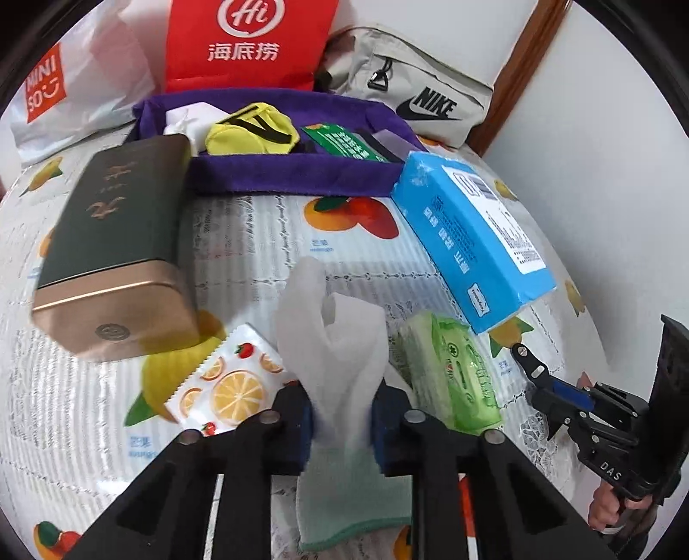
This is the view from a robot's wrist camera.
Need depth of the green packet located at <345, 142> from the camera. (in m)
Approximately 0.267 m.
Along the viewing direction, how far away is the fruit-print sachet located at <228, 384>? (in m)
Approximately 0.120 m.
Depth reading at the blue tissue pack located at <470, 241>? (in m)
Approximately 0.173 m.
Is the green tissue pack located at <452, 371> nearer the camera than the green cuff located at <355, 499>, or is it the reverse?
The green cuff.
Depth to the purple fabric tray located at <297, 172>, please. (in m)
Approximately 0.188 m.
What's the depth to the point at <367, 112>? (in m)
Approximately 0.323 m.
